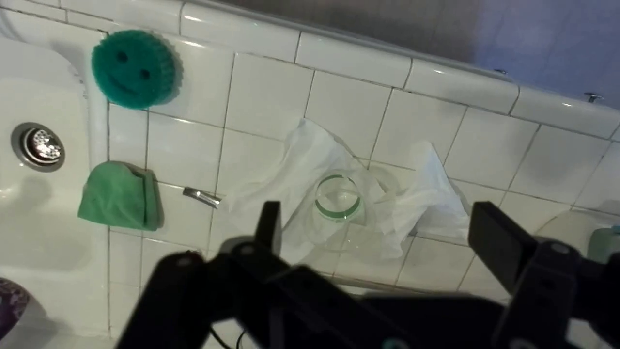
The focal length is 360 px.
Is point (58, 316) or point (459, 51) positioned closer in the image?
point (58, 316)

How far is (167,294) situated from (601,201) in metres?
0.676

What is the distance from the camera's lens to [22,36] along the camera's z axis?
1.568 feet

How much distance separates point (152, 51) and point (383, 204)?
1.275 ft

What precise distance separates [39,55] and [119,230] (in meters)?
0.389

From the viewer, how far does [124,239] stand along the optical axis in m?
0.612

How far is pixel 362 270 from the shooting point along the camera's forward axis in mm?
622

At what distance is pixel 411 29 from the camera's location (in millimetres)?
1294

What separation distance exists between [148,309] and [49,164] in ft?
2.920

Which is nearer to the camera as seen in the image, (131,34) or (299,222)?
(131,34)

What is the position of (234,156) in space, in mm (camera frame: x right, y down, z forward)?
(-118, -29, 545)

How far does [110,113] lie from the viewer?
520 mm

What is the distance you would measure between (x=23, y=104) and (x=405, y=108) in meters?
0.758

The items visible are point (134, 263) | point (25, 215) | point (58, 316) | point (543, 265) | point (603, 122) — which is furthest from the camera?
point (25, 215)

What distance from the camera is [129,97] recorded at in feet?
1.555

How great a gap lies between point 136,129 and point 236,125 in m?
0.151

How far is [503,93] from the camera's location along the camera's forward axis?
49.5 centimetres

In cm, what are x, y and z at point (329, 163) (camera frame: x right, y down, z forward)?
(2.7, -1.8, 53.5)

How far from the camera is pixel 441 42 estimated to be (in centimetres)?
131.5

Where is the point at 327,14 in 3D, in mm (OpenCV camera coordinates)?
(58, -574, 1267)

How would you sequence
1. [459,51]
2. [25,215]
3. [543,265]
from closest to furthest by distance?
[543,265] < [25,215] < [459,51]

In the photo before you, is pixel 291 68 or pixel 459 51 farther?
pixel 459 51

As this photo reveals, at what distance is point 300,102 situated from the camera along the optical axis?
1.670 ft
